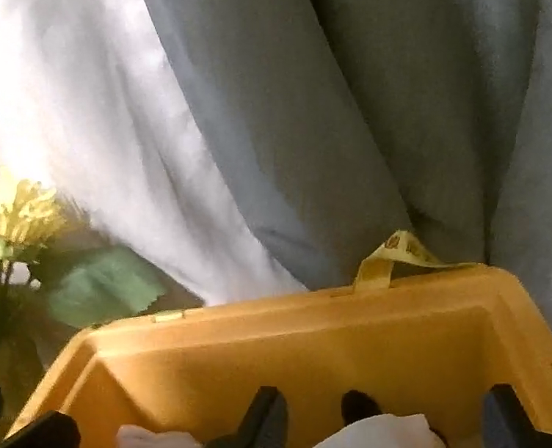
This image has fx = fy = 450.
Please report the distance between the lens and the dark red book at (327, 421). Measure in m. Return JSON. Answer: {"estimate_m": null}
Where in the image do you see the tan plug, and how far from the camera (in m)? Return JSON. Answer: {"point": null, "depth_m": null}
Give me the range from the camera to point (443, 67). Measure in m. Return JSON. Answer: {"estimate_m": 0.231}
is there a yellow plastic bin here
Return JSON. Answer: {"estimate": true}
